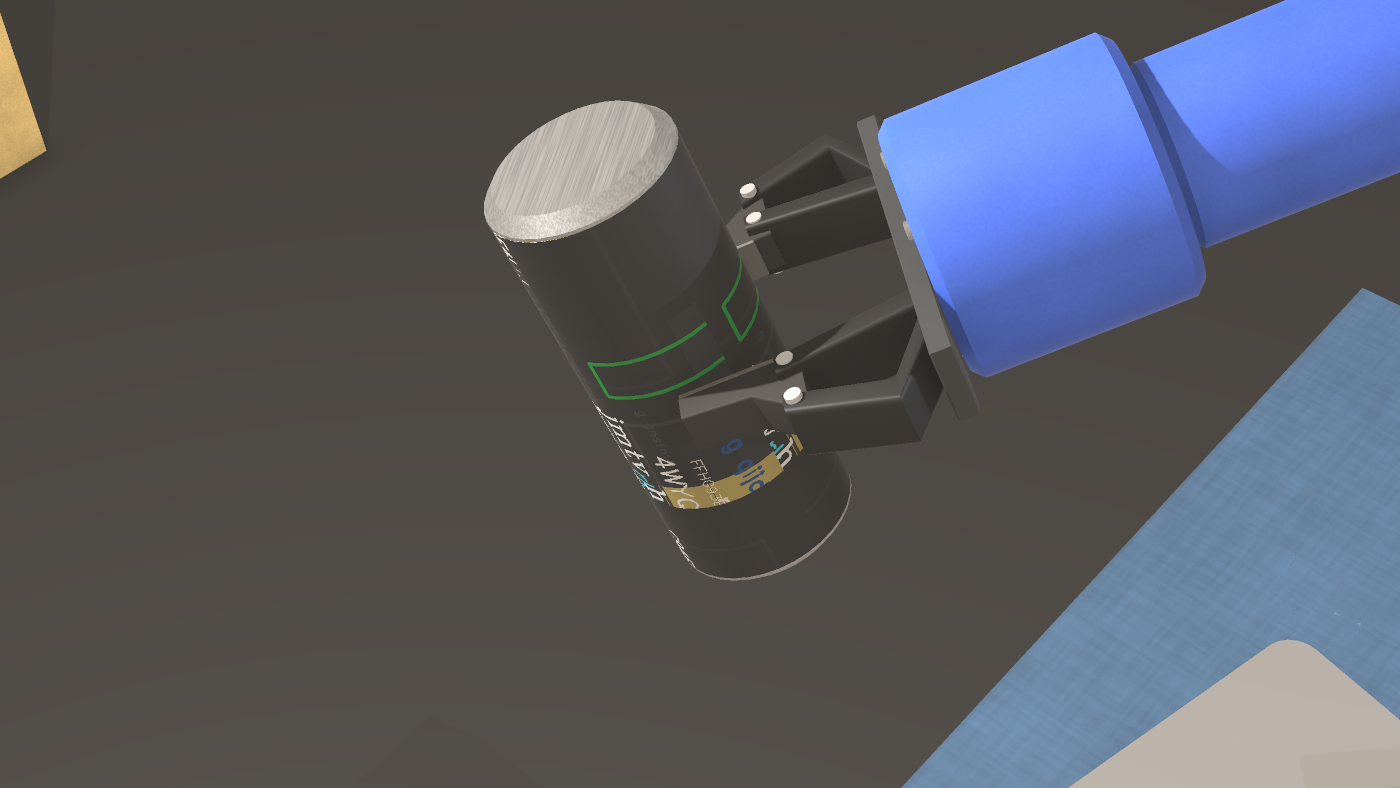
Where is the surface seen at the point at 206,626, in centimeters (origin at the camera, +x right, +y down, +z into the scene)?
(-41.2, 19.4, 168.0)

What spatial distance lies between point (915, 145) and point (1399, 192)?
1.655 metres

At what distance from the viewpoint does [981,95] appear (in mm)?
505

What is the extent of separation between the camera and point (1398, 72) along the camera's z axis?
0.483m

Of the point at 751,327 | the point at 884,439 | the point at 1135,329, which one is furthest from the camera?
the point at 1135,329

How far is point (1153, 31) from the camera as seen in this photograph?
87.15 inches

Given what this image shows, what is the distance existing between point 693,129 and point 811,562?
0.595 metres

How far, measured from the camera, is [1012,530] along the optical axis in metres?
1.728

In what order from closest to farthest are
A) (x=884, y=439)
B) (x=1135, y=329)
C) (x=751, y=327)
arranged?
(x=884, y=439) < (x=751, y=327) < (x=1135, y=329)

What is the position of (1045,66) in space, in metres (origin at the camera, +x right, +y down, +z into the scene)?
(0.086, -0.082, 0.503)

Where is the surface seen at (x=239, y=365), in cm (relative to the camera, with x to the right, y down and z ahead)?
(-43.3, -2.7, 189.2)

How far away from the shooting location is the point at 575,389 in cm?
185.9

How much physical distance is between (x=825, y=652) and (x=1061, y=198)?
3.894ft

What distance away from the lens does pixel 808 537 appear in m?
0.553

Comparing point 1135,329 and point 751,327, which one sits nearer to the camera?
point 751,327

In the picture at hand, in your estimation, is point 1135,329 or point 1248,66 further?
point 1135,329

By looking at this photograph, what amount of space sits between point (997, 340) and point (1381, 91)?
0.109 metres

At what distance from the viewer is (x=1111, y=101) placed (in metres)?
0.487

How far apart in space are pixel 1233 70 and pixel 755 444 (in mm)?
153

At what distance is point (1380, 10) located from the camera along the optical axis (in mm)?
486

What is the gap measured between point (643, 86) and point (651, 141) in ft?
5.584

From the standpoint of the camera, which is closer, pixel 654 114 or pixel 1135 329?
pixel 654 114

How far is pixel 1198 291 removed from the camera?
1.669 ft
